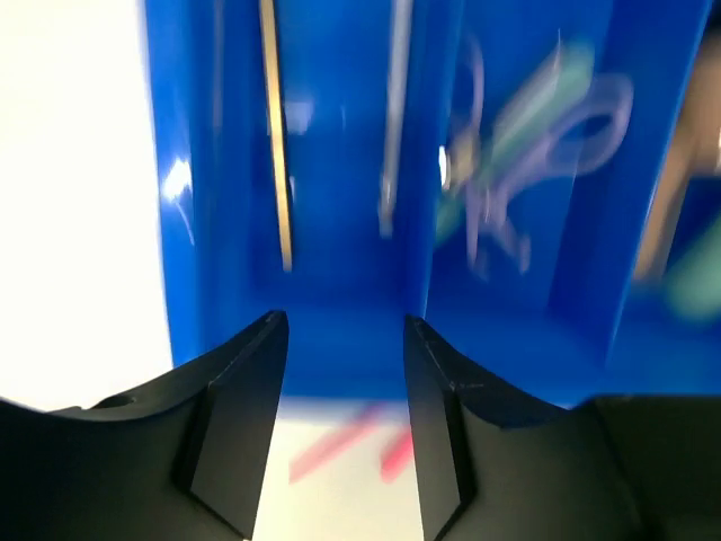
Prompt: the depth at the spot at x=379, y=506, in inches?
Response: The spot at x=379, y=506 is at a depth of 11.4 inches.

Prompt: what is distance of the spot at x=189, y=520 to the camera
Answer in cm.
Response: From the viewpoint of this photo, the spot at x=189, y=520 is 7.3 centimeters away.

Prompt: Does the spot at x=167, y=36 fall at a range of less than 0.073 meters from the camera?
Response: No.

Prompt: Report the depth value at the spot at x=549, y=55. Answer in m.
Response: From the lens, the spot at x=549, y=55 is about 0.201 meters away.

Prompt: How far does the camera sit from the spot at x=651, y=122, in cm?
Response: Looking through the camera, the spot at x=651, y=122 is about 17.1 centimeters away.

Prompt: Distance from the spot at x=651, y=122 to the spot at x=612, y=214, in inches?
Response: Taking depth into account, the spot at x=612, y=214 and the spot at x=651, y=122 are 1.6 inches apart.

